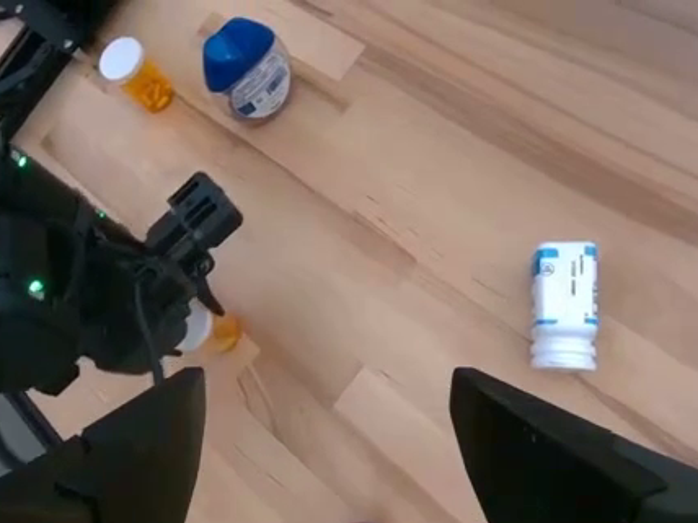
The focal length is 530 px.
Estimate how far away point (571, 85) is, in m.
0.415
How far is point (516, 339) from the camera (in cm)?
39.0
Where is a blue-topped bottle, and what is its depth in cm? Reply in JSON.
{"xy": [243, 51], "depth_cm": 42.2}
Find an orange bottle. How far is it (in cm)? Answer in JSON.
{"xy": [128, 67], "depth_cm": 49.0}
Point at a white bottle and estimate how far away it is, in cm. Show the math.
Location: (566, 325)
Edge pixels: (565, 241), (565, 369)
Apparent span = 369 - 241 = 128 px
Real span ~ 8.3 cm
Distance from the camera = focal length * real span / apparent span = 530 * 8.3 / 128 = 34.4 cm
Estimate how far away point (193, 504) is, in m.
0.449
